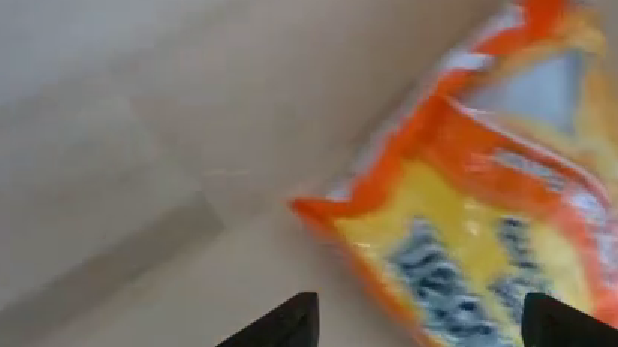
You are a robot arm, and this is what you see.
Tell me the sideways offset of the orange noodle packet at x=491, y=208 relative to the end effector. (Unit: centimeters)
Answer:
Maybe 2.3 centimeters to the right.
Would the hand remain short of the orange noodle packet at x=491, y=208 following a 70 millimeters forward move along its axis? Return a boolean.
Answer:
False
